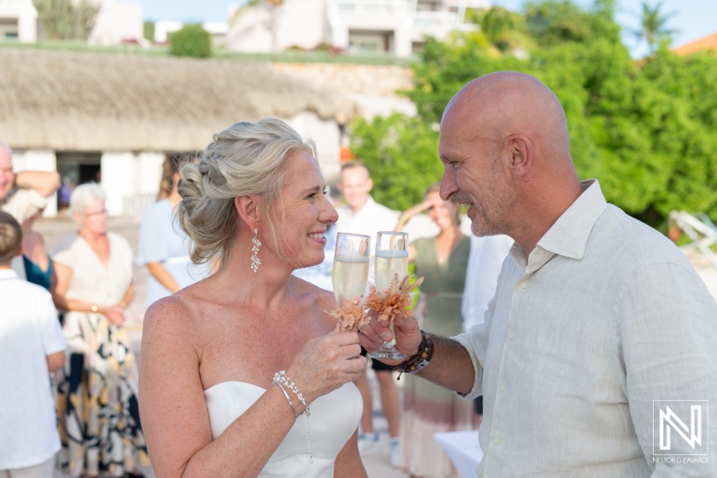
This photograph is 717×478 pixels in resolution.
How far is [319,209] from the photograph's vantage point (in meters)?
2.40

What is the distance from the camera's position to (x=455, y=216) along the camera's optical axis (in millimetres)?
6069

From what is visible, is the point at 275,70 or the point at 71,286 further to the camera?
the point at 275,70

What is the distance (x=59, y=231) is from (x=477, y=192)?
2122 centimetres

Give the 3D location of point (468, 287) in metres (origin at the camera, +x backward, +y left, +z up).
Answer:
(-5.41, -0.83, -0.37)

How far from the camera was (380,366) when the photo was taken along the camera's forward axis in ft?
20.5

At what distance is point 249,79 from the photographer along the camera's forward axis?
106ft

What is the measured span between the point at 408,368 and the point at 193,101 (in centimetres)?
2837

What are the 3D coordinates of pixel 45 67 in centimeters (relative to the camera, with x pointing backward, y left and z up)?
(-2907, 1266, 693)

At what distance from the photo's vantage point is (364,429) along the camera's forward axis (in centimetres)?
659

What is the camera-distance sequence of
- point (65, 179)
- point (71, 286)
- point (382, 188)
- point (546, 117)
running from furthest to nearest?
point (65, 179) → point (382, 188) → point (71, 286) → point (546, 117)

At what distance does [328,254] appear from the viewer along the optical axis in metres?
5.52

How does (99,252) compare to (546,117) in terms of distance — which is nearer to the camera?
(546,117)

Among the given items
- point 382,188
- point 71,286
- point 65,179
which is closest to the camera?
point 71,286

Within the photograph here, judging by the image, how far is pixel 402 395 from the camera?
7998mm

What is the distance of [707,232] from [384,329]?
72.8 feet

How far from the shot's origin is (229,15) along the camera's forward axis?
171 feet

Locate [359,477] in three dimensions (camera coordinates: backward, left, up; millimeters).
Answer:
(-2562, -5, -849)

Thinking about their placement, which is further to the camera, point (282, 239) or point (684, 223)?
point (684, 223)

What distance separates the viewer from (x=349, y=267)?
7.18ft

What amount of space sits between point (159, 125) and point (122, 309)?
2275cm

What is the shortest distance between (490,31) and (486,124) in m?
42.3

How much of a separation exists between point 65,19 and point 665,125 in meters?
32.1
